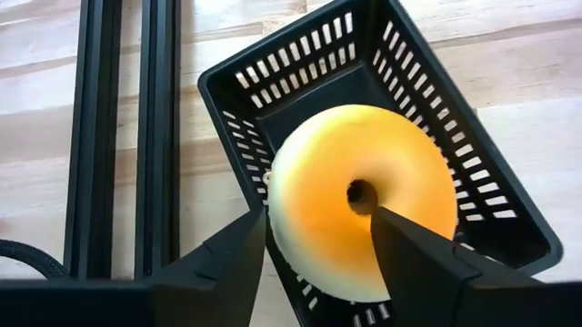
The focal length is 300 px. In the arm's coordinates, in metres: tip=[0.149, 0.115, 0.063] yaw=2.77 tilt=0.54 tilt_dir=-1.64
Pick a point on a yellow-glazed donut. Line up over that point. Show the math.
Yellow-glazed donut: at (317, 182)
Where the gripper would land: (321, 217)
Offset right in the picture ≈ -0.001 m
Offset up in the picture ≈ 0.014 m
Picture right, in the arm's axes = (cos(yaw), sin(yaw)) = (cos(2.77), sin(2.77)) = (-0.932, 0.363)
Picture up, in the arm's axes = (-sin(yaw), cos(yaw)) = (-0.363, -0.932)
Move = offset right * picture right + offset up * picture up = -0.001 * (-0.932, 0.363) + 0.014 * (-0.363, -0.932) = (-0.004, -0.013) m
Goal = tip + move = (0.149, 0.115) + (-0.004, -0.013) = (0.145, 0.102) m
Distance to move = sqrt((-0.004)^2 + (-0.013)^2) = 0.014 m
Already lined up (within 0.02 m)? 0.014 < 0.02, so yes
